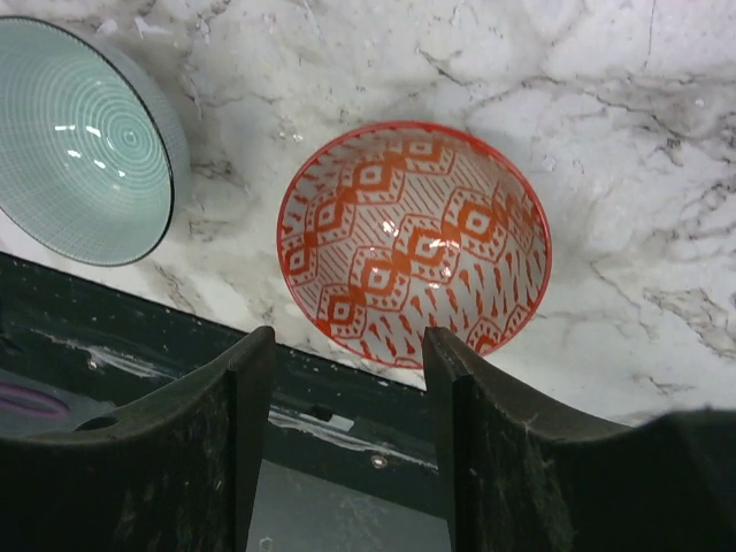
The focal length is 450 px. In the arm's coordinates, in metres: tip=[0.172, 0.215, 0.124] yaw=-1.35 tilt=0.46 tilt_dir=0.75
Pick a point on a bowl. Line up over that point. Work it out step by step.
Bowl: at (412, 229)
Going straight down, the gripper lands at: (401, 225)
Gap right in the picture ≈ 0.006 m
Gap up in the picture ≈ -0.002 m
Picture right, in the arm's axes = (cos(yaw), sin(yaw)) = (cos(-1.35), sin(-1.35)) = (0.219, -0.976)
Picture up, in the arm's axes = (-sin(yaw), cos(yaw)) = (0.976, 0.219)
Move = gap right × picture right + gap up × picture up = 0.006 × (0.219, -0.976) + (-0.002) × (0.976, 0.219) = (-0.001, -0.006) m
Target = tip + move = (0.172, 0.215) + (-0.001, -0.006) = (0.171, 0.209) m
Length of the move = √((-0.001)² + (-0.006)²) = 0.006 m
Lined up before moving (within 0.02 m)? 0.006 < 0.02, so yes
